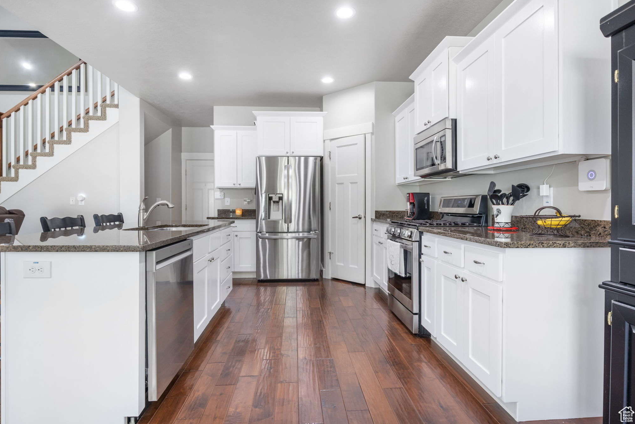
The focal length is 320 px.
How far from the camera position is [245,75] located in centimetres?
404

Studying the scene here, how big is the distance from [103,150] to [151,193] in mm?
1533

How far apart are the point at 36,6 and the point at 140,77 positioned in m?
1.50

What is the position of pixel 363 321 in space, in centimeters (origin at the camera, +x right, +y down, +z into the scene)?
(41, 99, 289)

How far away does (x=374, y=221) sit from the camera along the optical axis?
3.98 metres

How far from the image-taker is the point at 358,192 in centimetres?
429

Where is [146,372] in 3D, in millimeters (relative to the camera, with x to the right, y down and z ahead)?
(-852, 794, 1575)

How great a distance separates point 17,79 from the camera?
19.9ft

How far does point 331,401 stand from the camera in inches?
66.4

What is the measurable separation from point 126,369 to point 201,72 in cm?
354

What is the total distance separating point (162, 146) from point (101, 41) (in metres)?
3.19

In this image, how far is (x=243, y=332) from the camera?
2.63 metres

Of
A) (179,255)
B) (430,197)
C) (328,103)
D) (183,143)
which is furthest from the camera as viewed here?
(183,143)

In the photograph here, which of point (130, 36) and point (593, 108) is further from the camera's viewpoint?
point (130, 36)

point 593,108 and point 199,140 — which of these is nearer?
point 593,108

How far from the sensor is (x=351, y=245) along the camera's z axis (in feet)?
14.4

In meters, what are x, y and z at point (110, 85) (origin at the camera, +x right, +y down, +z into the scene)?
(-3.20, -1.95, 4.87)

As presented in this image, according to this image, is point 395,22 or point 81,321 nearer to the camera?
point 81,321

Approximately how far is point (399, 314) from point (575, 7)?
2404mm

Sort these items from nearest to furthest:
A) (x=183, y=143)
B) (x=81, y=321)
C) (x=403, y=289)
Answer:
(x=81, y=321) → (x=403, y=289) → (x=183, y=143)

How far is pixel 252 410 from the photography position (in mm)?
1619

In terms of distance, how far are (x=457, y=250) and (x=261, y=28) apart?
2.61 meters

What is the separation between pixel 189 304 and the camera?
205 cm
